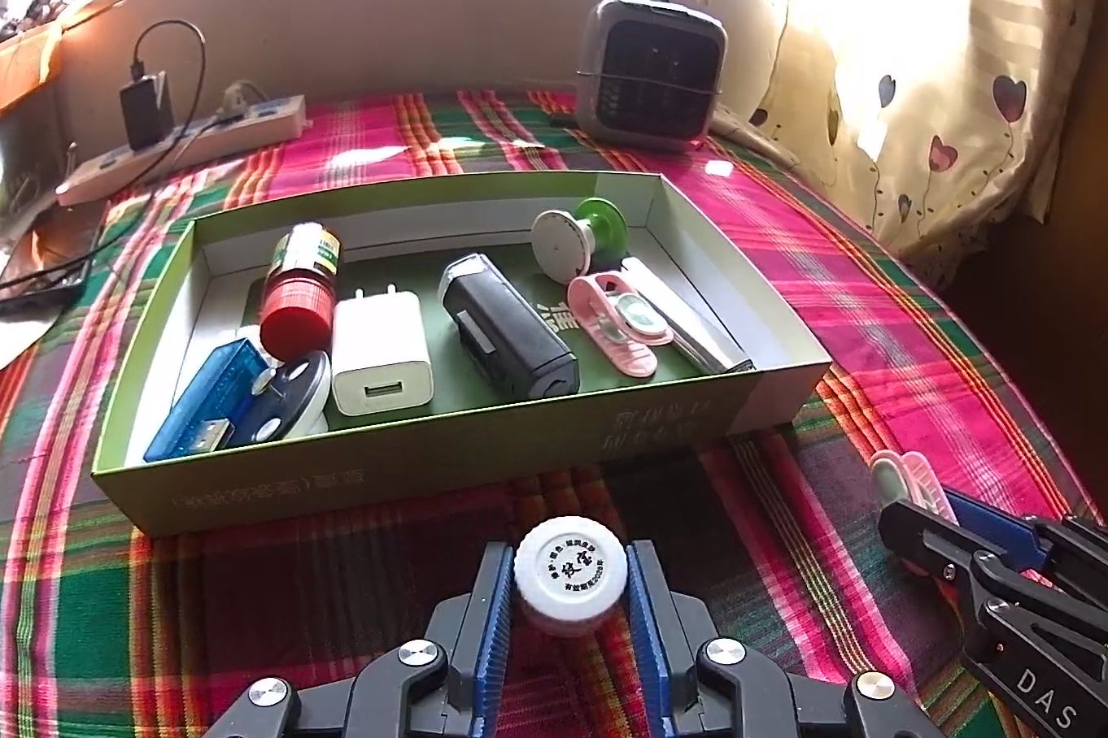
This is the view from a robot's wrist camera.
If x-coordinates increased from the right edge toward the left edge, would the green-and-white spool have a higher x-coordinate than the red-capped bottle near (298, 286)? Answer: No
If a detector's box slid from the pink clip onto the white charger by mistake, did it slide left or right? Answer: Left
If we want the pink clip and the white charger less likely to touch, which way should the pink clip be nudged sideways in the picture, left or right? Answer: Right
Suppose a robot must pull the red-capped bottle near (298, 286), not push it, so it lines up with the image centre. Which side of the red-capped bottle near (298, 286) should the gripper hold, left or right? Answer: Right
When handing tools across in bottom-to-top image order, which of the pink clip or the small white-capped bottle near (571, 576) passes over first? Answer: The small white-capped bottle
